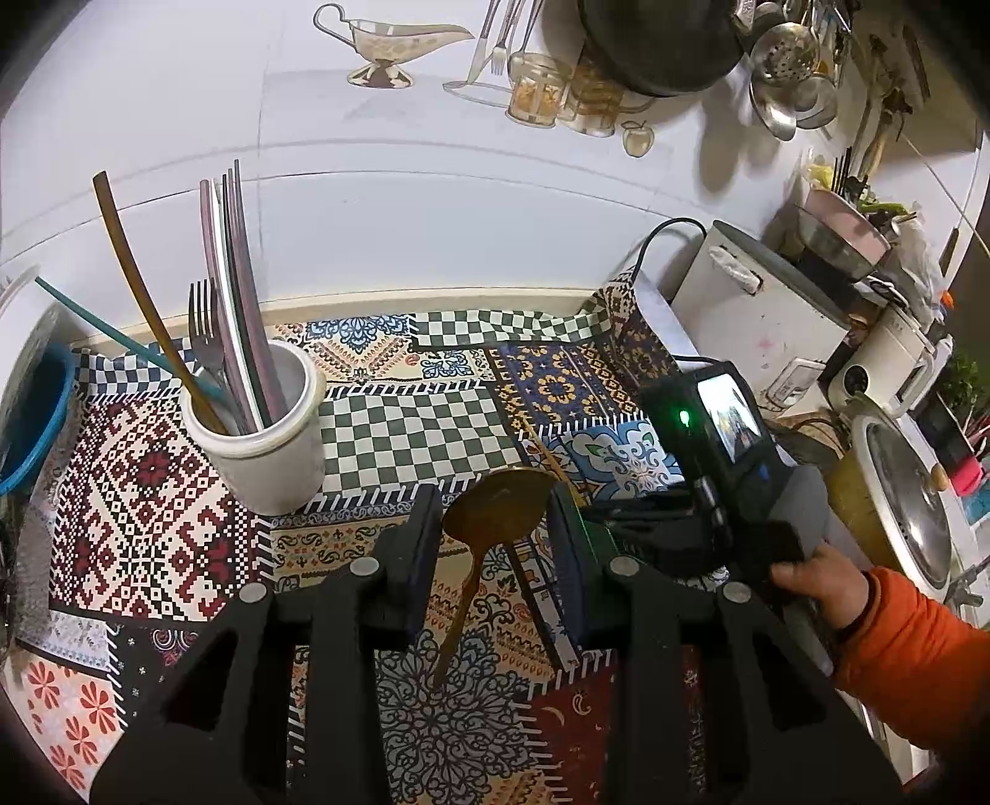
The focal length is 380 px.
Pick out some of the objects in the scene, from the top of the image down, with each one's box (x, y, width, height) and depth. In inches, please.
metal fork: [188, 281, 63, 154]; 7.5 in
white cup: [180, 340, 147, 176]; 7.8 in

